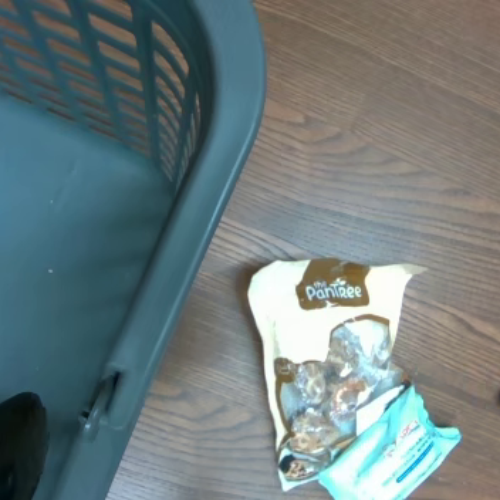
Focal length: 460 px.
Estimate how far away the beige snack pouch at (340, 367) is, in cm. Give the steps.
Physical size: about 16.9 cm
Edges: (334, 259), (345, 448)
Size in pixels = sqrt((345 - 334)^2 + (448 - 259)^2) = 189 px
Depth = focal length * physical size / size in pixels = 460 * 16.9 / 189 = 41.1 cm
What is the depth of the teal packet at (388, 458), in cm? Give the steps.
Physical size: about 7.1 cm
Edges: (362, 433), (416, 486)
Size in pixels = sqrt((416 - 362)^2 + (486 - 433)^2) = 76 px
Depth = focal length * physical size / size in pixels = 460 * 7.1 / 76 = 43.0 cm
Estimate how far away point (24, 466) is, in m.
0.088
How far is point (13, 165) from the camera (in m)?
0.385
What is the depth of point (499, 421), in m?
0.466
